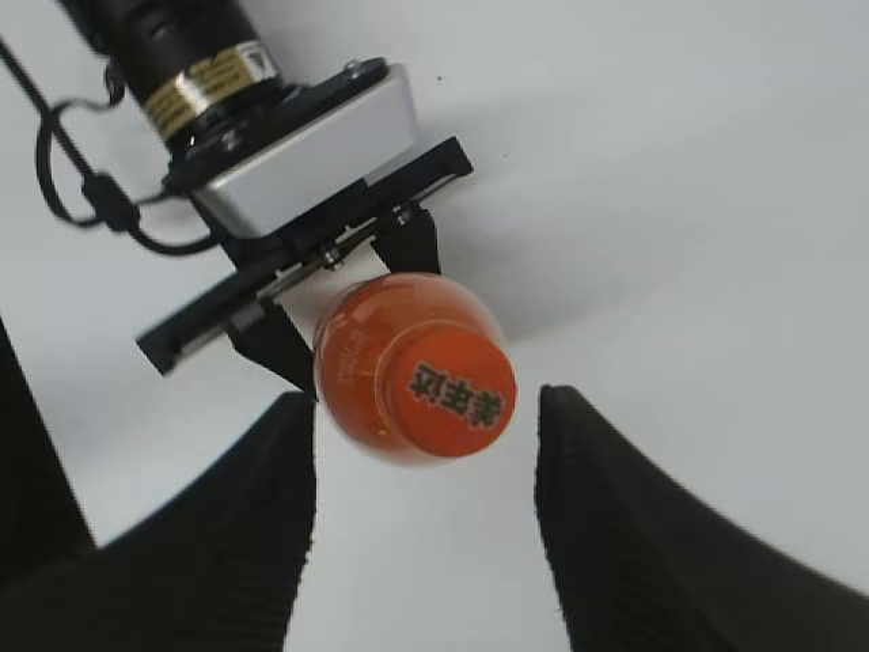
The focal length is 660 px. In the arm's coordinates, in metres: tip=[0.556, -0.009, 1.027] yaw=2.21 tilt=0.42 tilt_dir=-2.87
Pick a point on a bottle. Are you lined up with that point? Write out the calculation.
Bottle: pixel (412, 366)
Going straight down, the gripper lands at: (411, 412)
Gap right in the image ≈ 0.001 m
Gap up in the image ≈ 0.009 m
Image right, in the arm's axes = (cos(yaw), sin(yaw)) = (cos(2.21), sin(2.21)) = (-0.597, 0.803)
Image up, in the arm's axes = (-sin(yaw), cos(yaw)) = (-0.803, -0.597)
Move = gap right × image right + gap up × image up = 0.001 × (-0.597, 0.803) + 0.009 × (-0.803, -0.597) = (-0.008, -0.005) m
Goal = tip + move = (0.556, -0.009) + (-0.008, -0.005) = (0.548, -0.014) m
Length of the move = √((-0.008)² + (-0.005)²) = 0.009 m
Lined up (within 0.02 m)? 0.009 < 0.02, so yes
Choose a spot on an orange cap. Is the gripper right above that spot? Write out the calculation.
Orange cap: pixel (448, 383)
Going straight down, the gripper lands at: (411, 412)
Gap right in the image ≈ 0.009 m
Gap up in the image ≈ 0.005 m
Image right, in the arm's axes = (cos(yaw), sin(yaw)) = (cos(2.21), sin(2.21)) = (-0.597, 0.803)
Image up, in the arm's axes = (-sin(yaw), cos(yaw)) = (-0.803, -0.597)
Move = gap right × image right + gap up × image up = 0.009 × (-0.597, 0.803) + 0.005 × (-0.803, -0.597) = (-0.009, 0.004) m
Goal = tip + move = (0.556, -0.009) + (-0.009, 0.004) = (0.547, -0.005) m
Length of the move = √((-0.009)² + 0.004²) = 0.010 m
Lined up (within 0.02 m)? 0.010 < 0.02, so yes
